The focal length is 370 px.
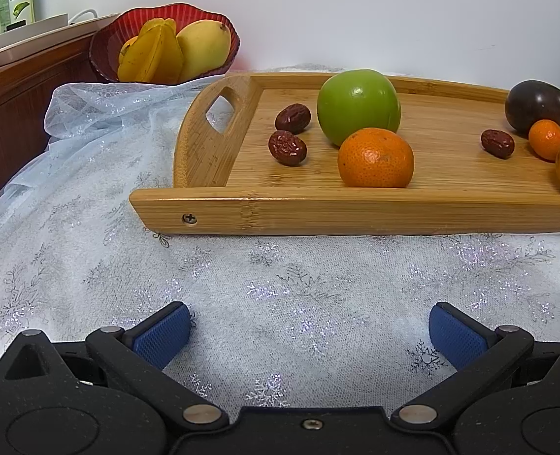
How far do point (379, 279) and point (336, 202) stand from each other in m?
0.042

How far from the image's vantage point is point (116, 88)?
1.160 feet

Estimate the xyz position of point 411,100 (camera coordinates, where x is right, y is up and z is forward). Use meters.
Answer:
(0.136, 0.134, 0.354)

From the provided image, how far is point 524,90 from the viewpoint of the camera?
25.5 cm

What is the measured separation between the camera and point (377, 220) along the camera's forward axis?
0.588 feet

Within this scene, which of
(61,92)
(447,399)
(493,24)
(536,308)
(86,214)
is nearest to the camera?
(447,399)

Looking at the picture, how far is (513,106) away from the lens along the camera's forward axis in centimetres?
26.7

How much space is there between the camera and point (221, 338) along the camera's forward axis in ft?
0.488

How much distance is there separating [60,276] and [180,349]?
0.326 feet

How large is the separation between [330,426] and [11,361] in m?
0.079

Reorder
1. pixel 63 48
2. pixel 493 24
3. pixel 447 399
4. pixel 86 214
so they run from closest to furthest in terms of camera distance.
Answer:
pixel 447 399 → pixel 86 214 → pixel 63 48 → pixel 493 24

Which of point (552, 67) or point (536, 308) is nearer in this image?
point (536, 308)

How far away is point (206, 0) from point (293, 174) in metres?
0.504

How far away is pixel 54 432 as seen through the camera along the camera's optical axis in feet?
0.162

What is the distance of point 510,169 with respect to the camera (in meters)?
0.231

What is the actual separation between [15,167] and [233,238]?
1.045 feet

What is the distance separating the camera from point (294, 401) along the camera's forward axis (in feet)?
0.410

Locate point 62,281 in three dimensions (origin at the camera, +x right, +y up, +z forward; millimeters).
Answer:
(-122, -31, 178)

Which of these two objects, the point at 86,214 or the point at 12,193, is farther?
the point at 12,193

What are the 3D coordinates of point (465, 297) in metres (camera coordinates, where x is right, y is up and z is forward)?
(0.086, -0.033, 0.154)

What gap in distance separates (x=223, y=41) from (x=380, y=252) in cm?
37.6

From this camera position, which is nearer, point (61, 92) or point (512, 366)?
point (512, 366)

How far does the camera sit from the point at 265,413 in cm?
6.2
